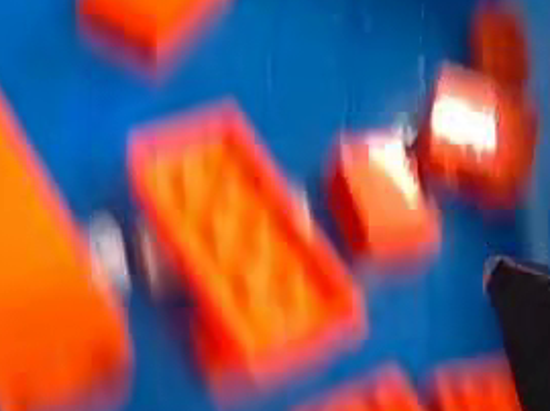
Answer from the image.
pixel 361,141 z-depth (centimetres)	19.9
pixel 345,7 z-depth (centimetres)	24.7
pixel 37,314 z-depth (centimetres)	15.1
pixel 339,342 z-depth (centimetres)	18.0
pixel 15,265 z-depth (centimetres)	15.5
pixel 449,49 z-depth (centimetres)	24.5
